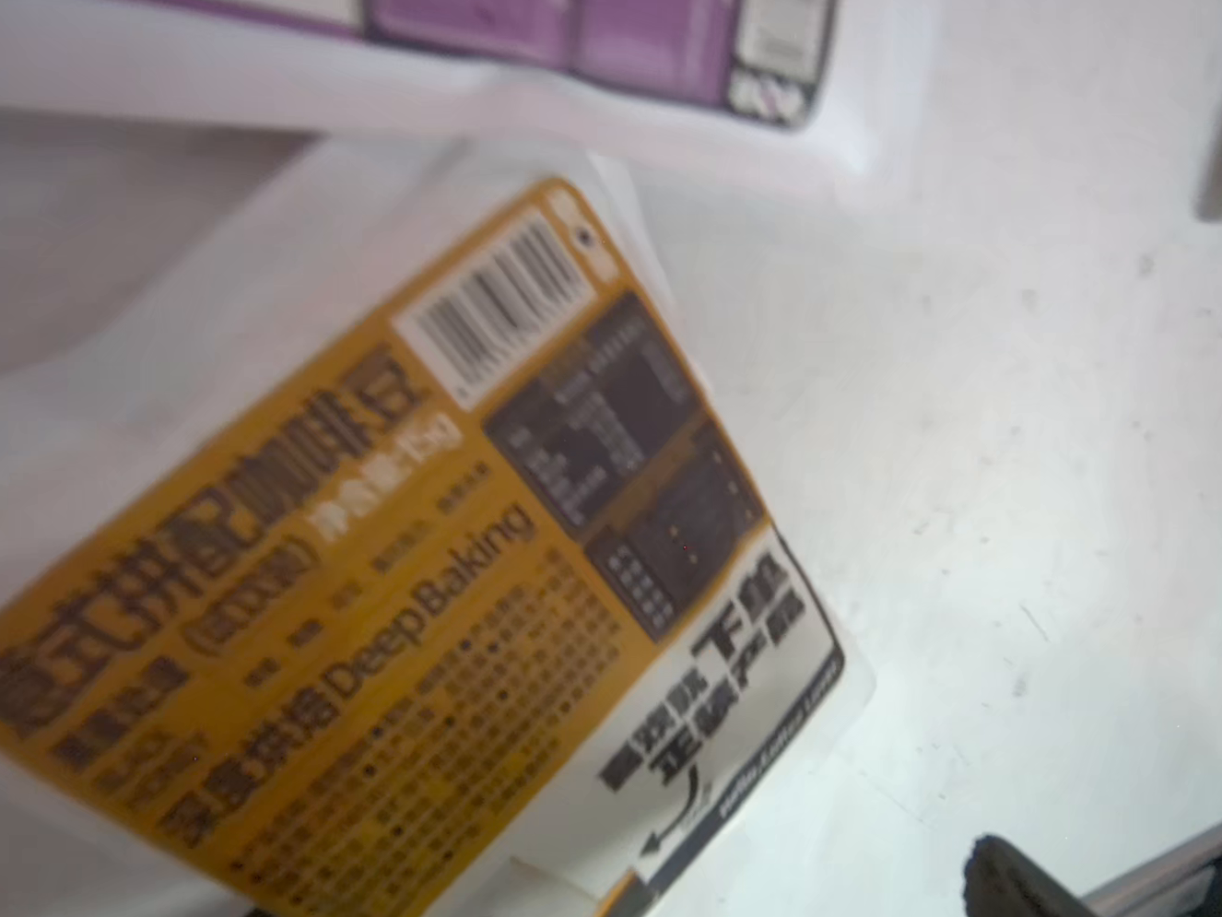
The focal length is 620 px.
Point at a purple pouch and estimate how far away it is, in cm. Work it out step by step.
Position in the image: (500, 18)
Opposite edges: (370, 23), (566, 23)
Span in pixels = 566 - 370 = 196 px
Real span: about 1.9 cm
Depth = focal length * real span / span in pixels = 620 * 1.9 / 196 = 6.0 cm
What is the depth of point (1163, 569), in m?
0.184
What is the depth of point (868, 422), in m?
0.112
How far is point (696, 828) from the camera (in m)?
0.115
